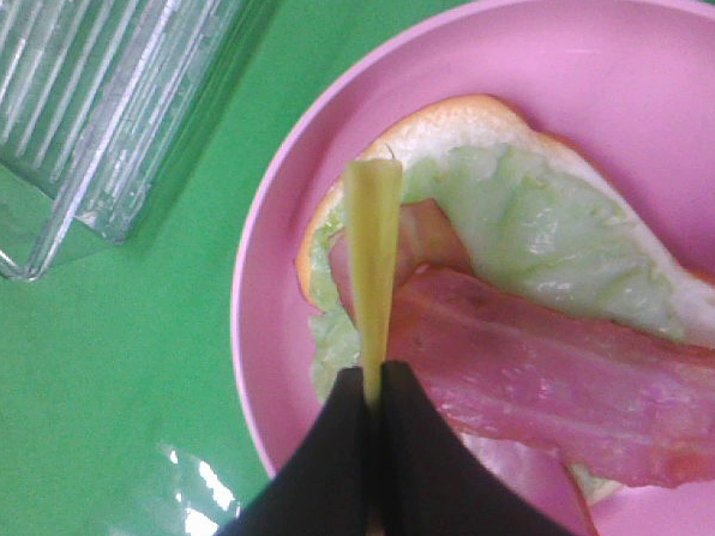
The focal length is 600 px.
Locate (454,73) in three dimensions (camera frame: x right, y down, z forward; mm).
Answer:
(32, -64, 195)

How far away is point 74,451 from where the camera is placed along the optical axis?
0.933 feet

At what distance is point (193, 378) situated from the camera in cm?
25.8

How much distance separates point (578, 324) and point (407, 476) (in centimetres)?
10.9

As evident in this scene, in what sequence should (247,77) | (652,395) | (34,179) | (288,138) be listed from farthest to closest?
(34,179) > (247,77) > (288,138) > (652,395)

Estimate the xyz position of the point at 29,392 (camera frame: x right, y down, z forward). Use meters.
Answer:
(-0.155, 0.059, 0.289)

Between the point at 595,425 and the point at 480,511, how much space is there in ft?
0.39

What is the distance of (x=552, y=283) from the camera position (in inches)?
7.18

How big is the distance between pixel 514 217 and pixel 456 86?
1.89 inches

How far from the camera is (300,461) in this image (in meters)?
0.08

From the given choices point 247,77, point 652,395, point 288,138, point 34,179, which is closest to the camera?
point 652,395

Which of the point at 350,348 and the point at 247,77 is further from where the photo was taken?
the point at 247,77

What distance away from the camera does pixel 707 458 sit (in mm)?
174

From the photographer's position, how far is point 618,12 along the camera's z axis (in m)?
0.17

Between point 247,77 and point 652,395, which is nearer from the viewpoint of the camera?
point 652,395

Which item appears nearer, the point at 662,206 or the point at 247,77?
the point at 662,206

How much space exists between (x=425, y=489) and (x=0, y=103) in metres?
0.28

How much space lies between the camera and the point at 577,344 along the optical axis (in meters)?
0.17

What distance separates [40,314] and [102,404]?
0.167 ft

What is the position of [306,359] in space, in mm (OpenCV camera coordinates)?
(-18, 33, 216)

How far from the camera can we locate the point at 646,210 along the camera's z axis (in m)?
0.19

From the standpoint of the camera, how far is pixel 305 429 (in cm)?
22.0

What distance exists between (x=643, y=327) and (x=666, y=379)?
1.5 cm
